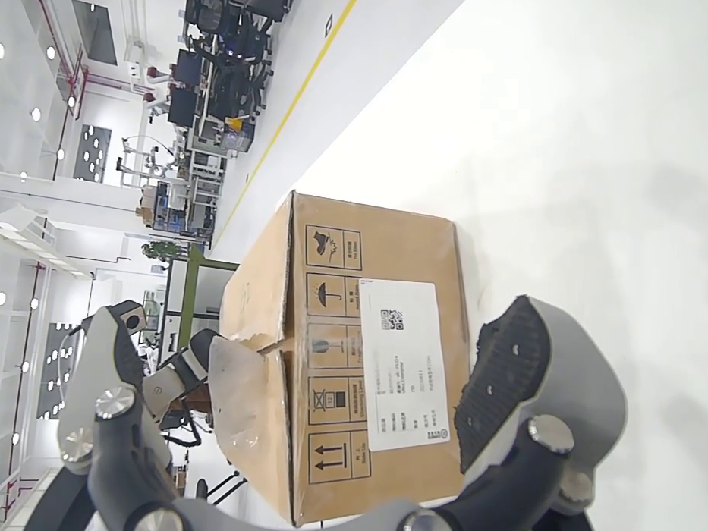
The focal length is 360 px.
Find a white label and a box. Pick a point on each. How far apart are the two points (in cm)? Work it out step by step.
White label: at (405, 391), depth: about 28.3 cm
Box: at (348, 299), depth: about 27.7 cm
Difference in the image plane: about 8.6 cm
Depth difference = 28.3 - 27.7 = 0.6 cm
Straight-line distance = sqrt(difference in the image plane^2 + depth difference^2) = sqrt(8.6^2 + 0.6^2) = 8.6 cm
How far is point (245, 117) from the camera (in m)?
3.998
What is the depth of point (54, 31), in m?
5.551
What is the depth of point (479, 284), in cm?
30.6
